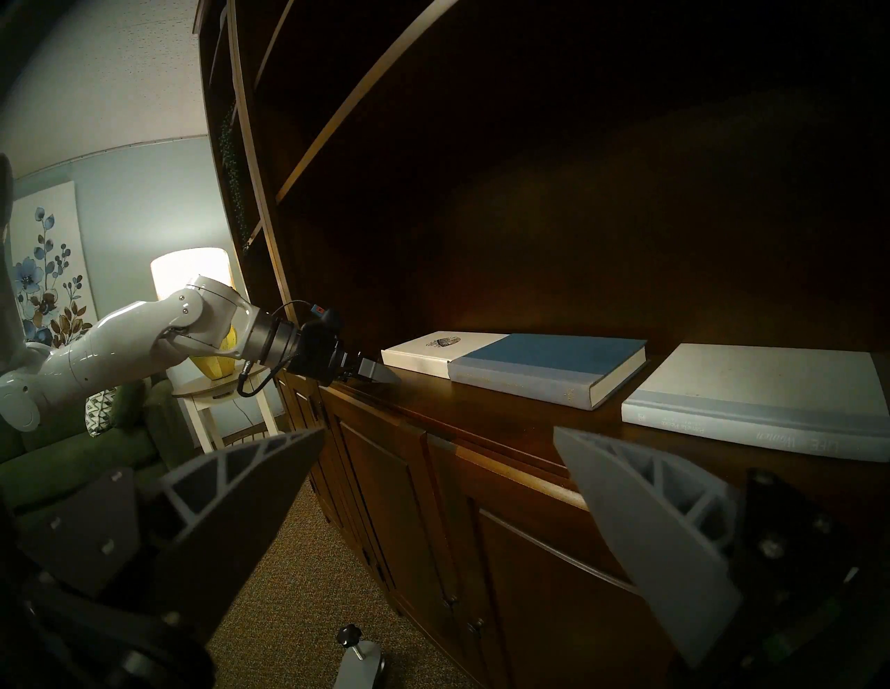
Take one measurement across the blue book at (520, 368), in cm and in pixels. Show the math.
Physical size: about 25.6 cm
Edges: (447, 364), (631, 375)
Size in the image = sqrt((631 - 447)^2 + (375 - 364)^2) = 184 px
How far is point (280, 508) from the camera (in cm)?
8.4
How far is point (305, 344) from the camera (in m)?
0.487
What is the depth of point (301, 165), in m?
0.531
